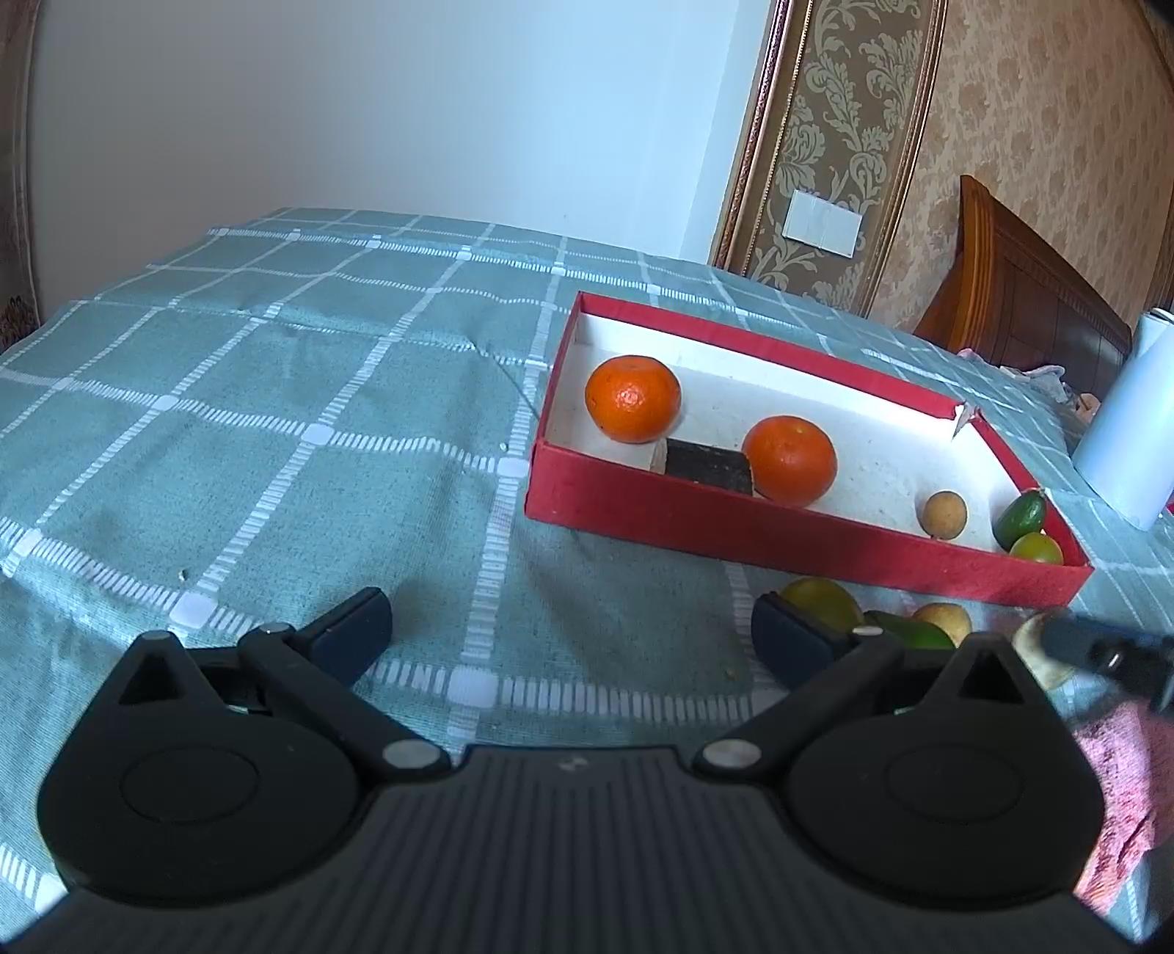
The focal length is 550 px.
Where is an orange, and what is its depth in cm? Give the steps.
Pixel: (633, 395)
Opposite edges: (585, 399), (680, 399)
Apparent span = 680 − 585 = 95 px
Physical span ≈ 4.5 cm
Depth = focal length × physical span ÷ apparent span = 550 × 4.5 ÷ 95 = 26.1 cm
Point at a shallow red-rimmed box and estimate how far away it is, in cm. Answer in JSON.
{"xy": [890, 428], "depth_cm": 34.9}
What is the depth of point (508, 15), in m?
0.624
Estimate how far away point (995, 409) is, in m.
0.503
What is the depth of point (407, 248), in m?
0.483
